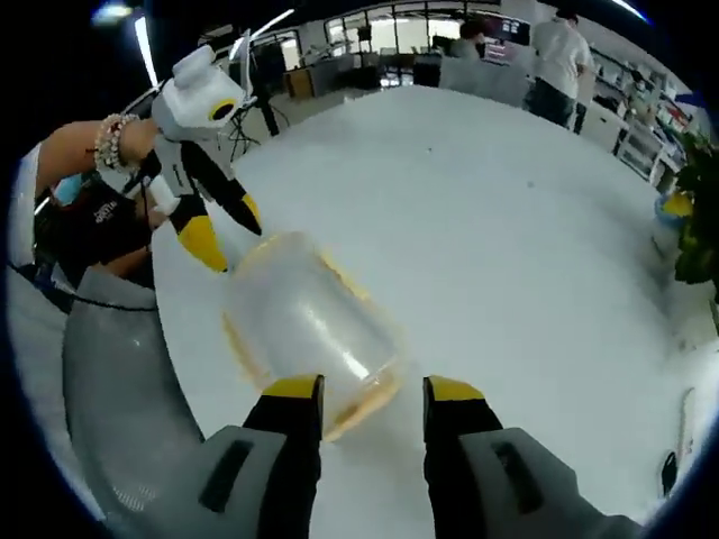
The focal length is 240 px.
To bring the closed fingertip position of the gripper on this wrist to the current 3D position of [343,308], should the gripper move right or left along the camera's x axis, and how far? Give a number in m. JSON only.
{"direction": "left", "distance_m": 0.039}

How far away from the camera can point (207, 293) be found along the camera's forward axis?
0.298 m

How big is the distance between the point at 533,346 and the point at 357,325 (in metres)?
0.187

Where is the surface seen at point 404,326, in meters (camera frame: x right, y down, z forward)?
(0.036, 0.052, 0.232)

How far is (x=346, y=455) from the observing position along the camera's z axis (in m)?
0.168

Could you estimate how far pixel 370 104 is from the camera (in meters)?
0.682

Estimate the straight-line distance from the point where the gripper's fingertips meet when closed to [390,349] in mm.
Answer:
95

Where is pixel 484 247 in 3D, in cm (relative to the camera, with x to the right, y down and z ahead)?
(14.4, -3.3, 27.2)

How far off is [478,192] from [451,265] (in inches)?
6.18

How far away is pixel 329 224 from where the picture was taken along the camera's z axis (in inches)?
13.07

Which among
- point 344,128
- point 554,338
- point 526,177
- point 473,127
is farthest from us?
point 344,128

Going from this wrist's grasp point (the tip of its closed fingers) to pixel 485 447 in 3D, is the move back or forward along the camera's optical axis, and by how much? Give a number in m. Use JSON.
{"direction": "back", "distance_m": 0.078}

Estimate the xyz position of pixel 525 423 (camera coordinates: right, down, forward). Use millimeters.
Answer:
(145, 140, 153)

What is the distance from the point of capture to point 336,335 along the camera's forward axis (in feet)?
0.780

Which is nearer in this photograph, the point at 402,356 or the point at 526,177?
the point at 402,356

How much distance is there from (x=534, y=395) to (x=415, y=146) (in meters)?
0.476

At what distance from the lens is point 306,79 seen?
3.355 metres

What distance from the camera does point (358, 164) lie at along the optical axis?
0.419 m

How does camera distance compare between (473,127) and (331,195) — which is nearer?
(331,195)

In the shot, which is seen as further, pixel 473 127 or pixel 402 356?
pixel 473 127

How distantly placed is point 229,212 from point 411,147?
37.8 cm

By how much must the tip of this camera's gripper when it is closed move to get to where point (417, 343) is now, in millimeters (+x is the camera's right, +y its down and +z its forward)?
(35, 11, 93)

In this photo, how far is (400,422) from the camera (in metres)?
0.180

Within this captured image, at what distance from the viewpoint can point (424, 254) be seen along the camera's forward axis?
0.915 ft

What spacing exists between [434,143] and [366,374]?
1.527ft

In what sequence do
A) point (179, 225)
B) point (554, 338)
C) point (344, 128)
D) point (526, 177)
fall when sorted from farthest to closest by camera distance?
point (344, 128) > point (526, 177) > point (554, 338) > point (179, 225)

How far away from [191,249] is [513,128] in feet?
2.483
